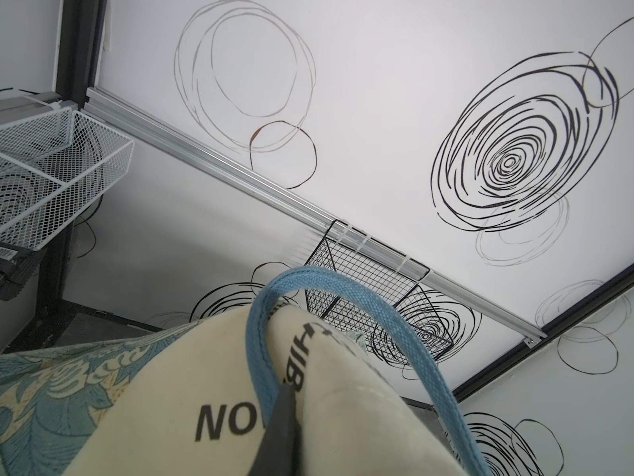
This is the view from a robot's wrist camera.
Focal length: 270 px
camera range to the spot at x=379, y=268 = 587 mm
depth reading for the spot at x=325, y=163 = 481 mm
the spot at x=536, y=457 depth value = 751 mm
foreground pick, the spot at x=516, y=308 vs the spot at x=388, y=27 = The spot at x=388, y=27
the spot at x=359, y=140 distance to camera = 466 mm
